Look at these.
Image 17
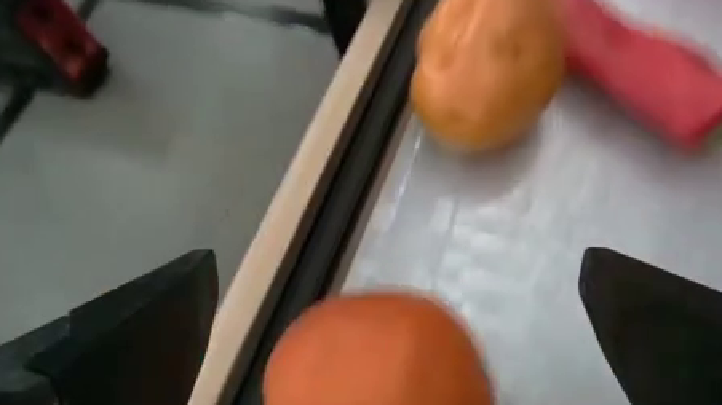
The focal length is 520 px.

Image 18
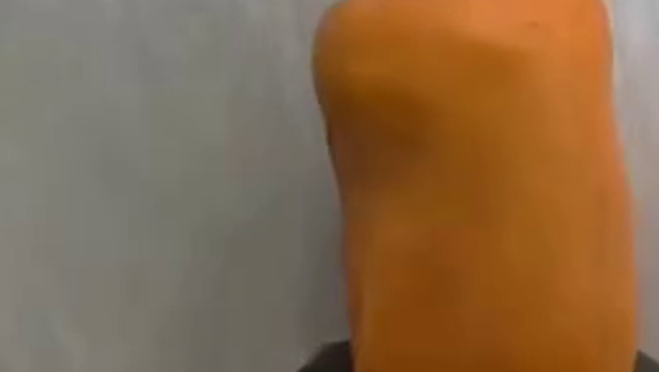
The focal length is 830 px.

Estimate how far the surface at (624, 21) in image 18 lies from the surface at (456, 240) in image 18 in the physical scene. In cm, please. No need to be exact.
roughly 5 cm
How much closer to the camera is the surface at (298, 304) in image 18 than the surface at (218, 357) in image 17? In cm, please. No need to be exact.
8 cm
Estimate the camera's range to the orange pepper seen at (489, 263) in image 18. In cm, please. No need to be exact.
roughly 8 cm
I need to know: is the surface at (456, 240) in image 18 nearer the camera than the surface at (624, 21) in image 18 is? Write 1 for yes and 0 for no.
1
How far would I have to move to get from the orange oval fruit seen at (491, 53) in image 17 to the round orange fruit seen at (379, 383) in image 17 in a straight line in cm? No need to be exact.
roughly 14 cm
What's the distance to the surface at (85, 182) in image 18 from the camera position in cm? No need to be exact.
roughly 14 cm
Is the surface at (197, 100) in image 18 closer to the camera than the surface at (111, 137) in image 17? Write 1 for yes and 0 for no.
1
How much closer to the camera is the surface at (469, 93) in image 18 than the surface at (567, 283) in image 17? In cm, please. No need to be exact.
14 cm
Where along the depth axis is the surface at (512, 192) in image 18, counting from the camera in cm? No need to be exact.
roughly 8 cm
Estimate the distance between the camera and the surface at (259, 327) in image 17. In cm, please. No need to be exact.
roughly 22 cm
